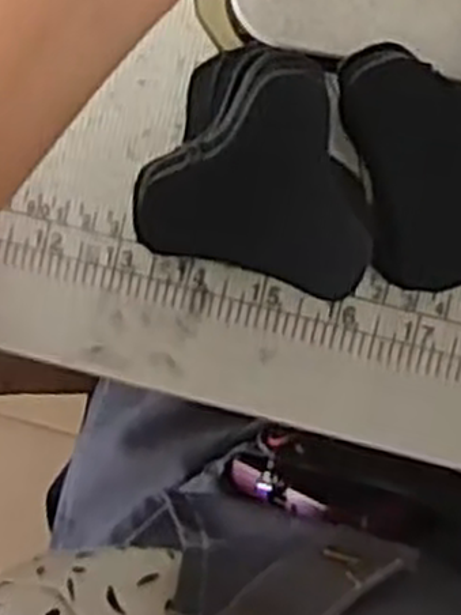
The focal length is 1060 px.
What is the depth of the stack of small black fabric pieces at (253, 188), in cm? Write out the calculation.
Endpoints: (258, 45), (259, 274)
True span ≈ 7.2 cm
Apparent span = sqrt((259 - 258)^2 + (274 - 45)^2) = 229 px
Depth = focal length * true span / apparent span = 1060 * 7.2 / 229 = 33.3 cm
